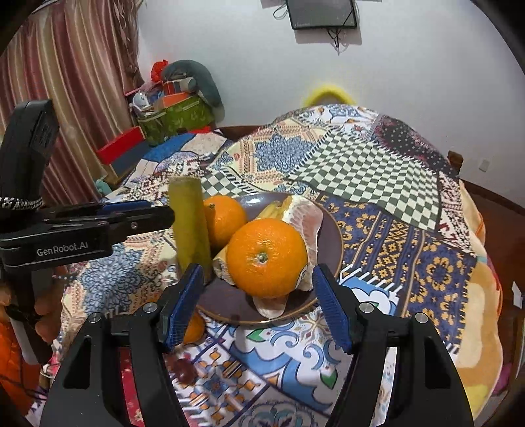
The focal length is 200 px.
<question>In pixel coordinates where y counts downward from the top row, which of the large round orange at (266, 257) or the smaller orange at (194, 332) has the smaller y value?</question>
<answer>the large round orange</answer>
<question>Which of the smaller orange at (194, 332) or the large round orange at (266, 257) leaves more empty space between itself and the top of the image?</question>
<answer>the smaller orange</answer>
